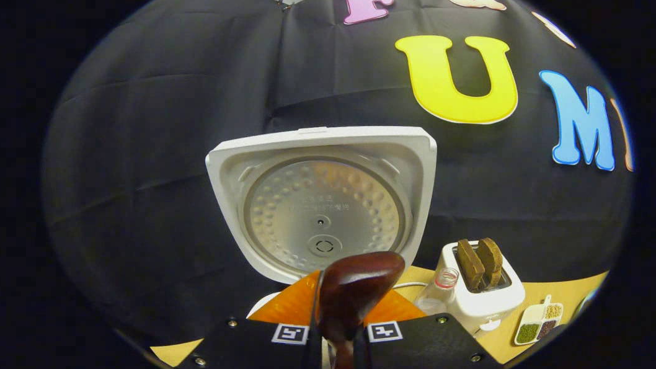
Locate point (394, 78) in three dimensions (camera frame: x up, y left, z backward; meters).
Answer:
(0.335, -0.182, -0.458)

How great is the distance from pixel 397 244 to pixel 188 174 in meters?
0.765

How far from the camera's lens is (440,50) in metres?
0.354

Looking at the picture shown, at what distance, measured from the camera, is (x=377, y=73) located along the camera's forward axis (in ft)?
1.575

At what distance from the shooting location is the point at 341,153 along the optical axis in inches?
6.71

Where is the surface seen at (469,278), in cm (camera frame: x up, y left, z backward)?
(-16.5, -21.6, -21.6)

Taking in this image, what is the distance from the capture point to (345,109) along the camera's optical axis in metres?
0.537

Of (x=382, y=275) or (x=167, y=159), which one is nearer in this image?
(x=382, y=275)

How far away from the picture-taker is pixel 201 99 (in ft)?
2.052

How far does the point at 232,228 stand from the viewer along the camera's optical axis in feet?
0.669

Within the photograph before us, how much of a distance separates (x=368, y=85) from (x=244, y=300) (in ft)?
3.243

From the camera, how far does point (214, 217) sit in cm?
62.1

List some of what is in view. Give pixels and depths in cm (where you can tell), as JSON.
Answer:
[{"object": "white toaster", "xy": [486, 301]}, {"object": "metal inner plate", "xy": [323, 211], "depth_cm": 20.4}, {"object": "small glass bottle", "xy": [442, 284]}, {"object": "spoon", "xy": [356, 284], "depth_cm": 6.3}]

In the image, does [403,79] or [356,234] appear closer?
[356,234]

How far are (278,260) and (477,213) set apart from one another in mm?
476

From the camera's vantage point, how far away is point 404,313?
0.076 metres

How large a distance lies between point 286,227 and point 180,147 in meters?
0.739

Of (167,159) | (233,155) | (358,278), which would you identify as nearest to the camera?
(358,278)
